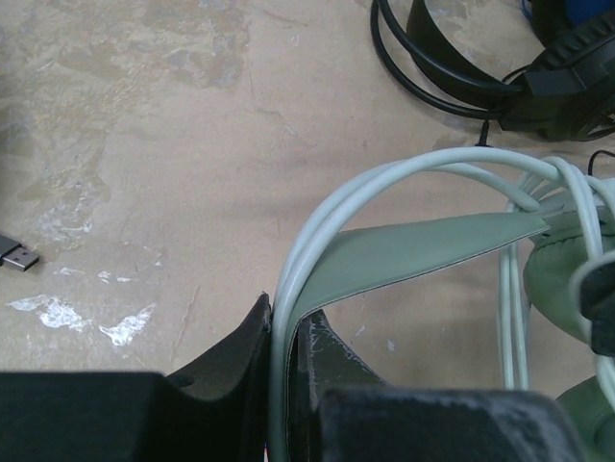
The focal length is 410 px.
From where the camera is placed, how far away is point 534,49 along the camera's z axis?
1.143ft

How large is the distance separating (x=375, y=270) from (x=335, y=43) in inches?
9.23

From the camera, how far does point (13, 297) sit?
0.734 ft

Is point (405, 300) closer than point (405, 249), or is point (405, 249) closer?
point (405, 249)

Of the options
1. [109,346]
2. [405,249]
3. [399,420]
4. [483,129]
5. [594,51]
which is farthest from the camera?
[483,129]

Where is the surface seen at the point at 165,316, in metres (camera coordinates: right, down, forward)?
(-0.081, 0.049, 0.236)

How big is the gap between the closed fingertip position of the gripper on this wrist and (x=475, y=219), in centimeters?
7.7

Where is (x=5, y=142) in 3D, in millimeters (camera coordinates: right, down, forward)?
(-177, -52, 244)

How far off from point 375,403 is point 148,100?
277 millimetres

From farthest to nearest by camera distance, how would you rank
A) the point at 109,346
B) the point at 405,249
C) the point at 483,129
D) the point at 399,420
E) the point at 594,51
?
the point at 483,129 → the point at 594,51 → the point at 109,346 → the point at 405,249 → the point at 399,420

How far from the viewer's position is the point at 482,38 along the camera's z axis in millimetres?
340

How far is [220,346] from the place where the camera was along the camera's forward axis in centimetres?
9.6

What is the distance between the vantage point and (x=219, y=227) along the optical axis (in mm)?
255

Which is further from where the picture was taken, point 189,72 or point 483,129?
point 483,129

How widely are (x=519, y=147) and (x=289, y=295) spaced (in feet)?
0.895

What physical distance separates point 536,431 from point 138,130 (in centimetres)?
27.3

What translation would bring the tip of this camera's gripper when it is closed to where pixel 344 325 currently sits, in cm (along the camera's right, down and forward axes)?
(2.8, 3.2, 10.7)

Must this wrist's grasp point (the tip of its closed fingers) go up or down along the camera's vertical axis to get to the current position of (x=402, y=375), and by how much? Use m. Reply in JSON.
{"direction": "down", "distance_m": 0.063}

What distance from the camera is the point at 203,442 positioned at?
0.047 m

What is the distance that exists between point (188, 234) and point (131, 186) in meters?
0.046

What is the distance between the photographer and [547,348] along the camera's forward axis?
0.910 ft

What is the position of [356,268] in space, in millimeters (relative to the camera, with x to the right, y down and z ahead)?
(15, 12, 130)

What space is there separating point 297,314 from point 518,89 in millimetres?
226

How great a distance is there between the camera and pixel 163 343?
0.762ft

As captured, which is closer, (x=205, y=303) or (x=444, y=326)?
(x=205, y=303)

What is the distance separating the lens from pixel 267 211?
0.264m

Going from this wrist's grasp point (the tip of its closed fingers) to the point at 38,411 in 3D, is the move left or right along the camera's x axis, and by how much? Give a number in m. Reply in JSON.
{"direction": "left", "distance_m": 0.016}
